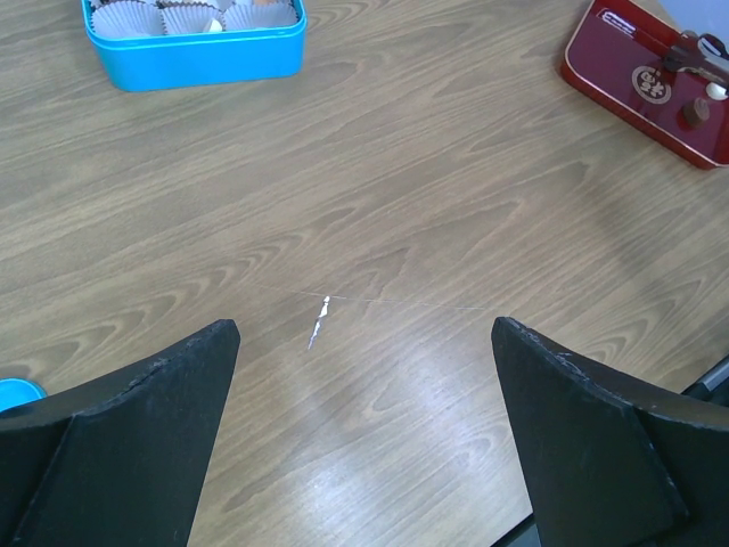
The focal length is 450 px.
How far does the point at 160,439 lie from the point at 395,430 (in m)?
0.301

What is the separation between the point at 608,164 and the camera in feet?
1.663

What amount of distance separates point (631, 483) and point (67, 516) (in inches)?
3.52

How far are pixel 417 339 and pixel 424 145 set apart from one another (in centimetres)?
20.2

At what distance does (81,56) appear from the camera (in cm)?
41.0

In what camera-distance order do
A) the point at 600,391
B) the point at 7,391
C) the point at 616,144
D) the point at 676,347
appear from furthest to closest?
the point at 616,144, the point at 676,347, the point at 7,391, the point at 600,391

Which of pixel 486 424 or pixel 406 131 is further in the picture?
pixel 406 131

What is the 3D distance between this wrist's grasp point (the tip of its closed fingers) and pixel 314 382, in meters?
0.235

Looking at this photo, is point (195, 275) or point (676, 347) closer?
point (195, 275)

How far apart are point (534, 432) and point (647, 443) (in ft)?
0.155

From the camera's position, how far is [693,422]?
62 mm

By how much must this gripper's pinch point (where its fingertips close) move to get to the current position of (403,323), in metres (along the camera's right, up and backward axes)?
(0.034, -0.024, -0.251)

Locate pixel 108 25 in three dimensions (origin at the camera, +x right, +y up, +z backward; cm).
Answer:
(-22.9, 22.2, -38.9)

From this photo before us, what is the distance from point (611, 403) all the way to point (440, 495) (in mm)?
327

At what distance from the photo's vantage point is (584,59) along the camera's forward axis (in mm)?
544

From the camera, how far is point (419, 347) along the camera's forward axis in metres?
0.397

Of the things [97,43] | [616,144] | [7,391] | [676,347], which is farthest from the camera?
[616,144]

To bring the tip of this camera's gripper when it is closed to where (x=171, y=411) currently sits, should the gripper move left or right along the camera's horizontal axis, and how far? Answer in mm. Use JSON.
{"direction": "left", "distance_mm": 42}

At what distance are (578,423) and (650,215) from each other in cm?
50.3

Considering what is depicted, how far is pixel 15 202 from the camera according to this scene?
14.24 inches

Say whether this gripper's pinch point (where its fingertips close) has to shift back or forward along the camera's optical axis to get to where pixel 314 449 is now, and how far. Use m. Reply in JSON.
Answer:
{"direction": "forward", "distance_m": 0.205}

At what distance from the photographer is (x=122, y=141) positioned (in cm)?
39.5

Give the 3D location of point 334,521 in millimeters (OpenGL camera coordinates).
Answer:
(-26, -189, -343)

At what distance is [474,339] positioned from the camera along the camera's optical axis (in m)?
0.410

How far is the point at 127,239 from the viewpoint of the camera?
1.219 feet

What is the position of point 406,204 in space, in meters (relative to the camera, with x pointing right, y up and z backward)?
(0.037, 0.071, -0.436)

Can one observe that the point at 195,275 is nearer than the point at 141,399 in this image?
No
